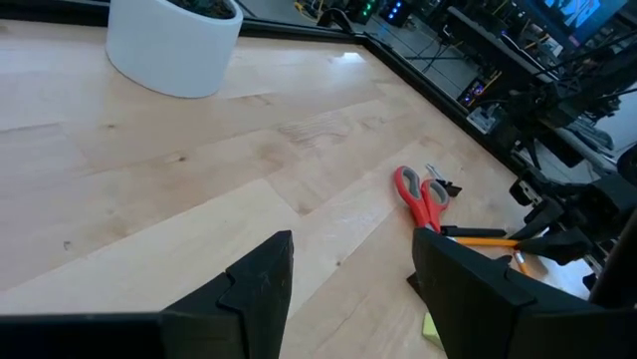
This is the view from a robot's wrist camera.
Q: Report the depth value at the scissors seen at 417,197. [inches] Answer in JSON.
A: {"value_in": 13.5}
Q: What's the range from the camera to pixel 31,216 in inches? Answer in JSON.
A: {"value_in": 6.1}
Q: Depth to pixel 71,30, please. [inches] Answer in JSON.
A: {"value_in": 10.2}
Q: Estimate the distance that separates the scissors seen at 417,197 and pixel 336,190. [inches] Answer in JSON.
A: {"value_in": 3.9}
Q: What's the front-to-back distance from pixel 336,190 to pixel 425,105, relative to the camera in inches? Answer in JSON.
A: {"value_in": 13.7}
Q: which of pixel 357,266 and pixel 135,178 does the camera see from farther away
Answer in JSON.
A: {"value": "pixel 357,266"}
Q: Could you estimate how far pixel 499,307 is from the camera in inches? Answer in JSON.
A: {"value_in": 2.4}
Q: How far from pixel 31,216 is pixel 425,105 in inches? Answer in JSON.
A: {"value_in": 24.6}
